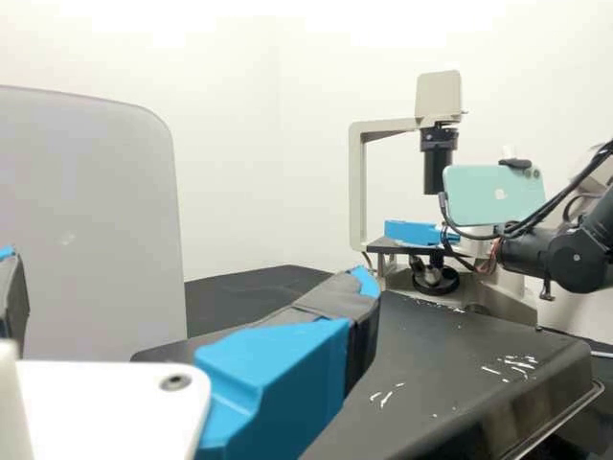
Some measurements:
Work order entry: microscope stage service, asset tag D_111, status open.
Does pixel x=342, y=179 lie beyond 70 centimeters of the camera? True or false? true
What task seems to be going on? A robot seems to be working at or near a microscope-like instrument, though the exact task isn't clear.
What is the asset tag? D_111
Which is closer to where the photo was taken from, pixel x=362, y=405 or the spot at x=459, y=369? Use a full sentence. Looking at pixel x=362, y=405 and the spot at x=459, y=369, what sits nearer the lens is pixel x=362, y=405.
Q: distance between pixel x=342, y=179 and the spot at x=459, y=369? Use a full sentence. Measured point to point, pixel x=342, y=179 and the spot at x=459, y=369 are 87.9 centimeters apart.
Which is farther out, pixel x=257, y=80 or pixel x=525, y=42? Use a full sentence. Out of pixel x=257, y=80 and pixel x=525, y=42, the one further from the camera is pixel x=257, y=80.
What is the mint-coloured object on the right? A smartphone
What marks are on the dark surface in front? White scratches or scuffs
